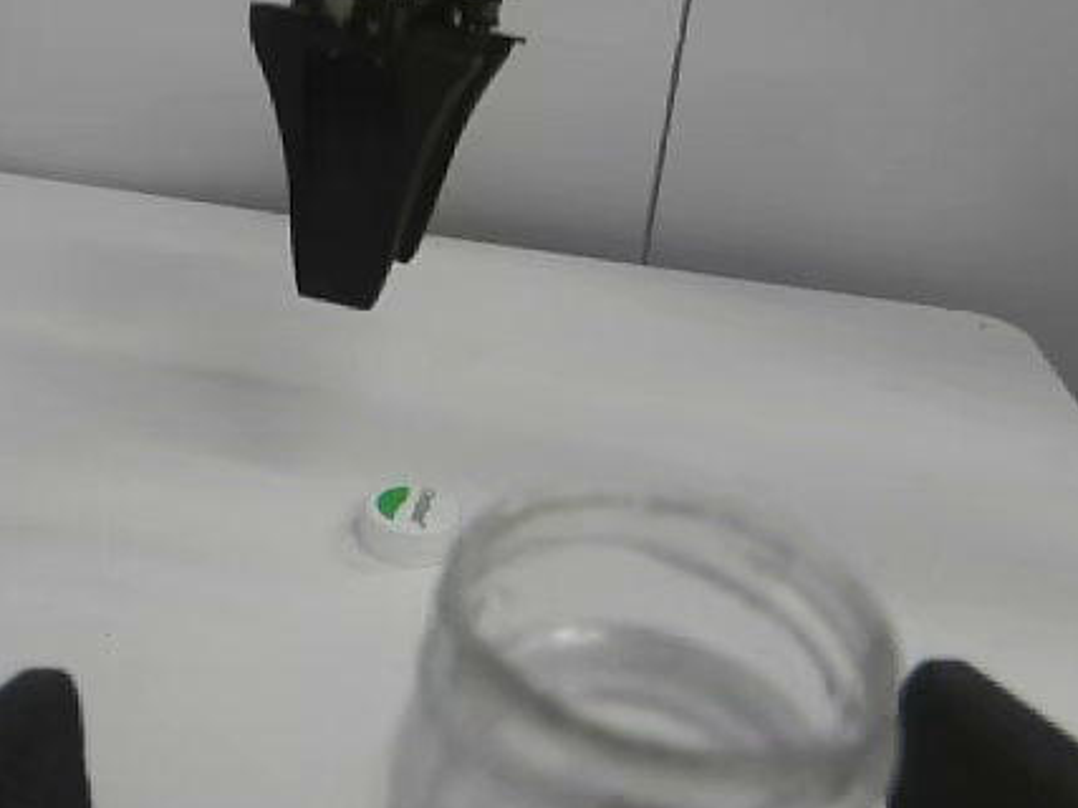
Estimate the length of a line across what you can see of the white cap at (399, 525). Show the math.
Physical size ≈ 3.4 cm
Edges: (357, 525), (458, 525)
Apparent size = 458 - 357 = 101 px
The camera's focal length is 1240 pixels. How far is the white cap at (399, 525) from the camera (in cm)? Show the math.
Depth = focal length × physical size / apparent size = 1240 × 3.4 / 101 = 41.7 cm
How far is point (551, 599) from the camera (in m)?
0.386
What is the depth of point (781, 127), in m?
0.690
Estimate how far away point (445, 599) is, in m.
0.380
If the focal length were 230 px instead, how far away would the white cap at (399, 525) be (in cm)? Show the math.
Depth = focal length × physical size / apparent size = 230 × 3.4 / 101 = 7.7 cm
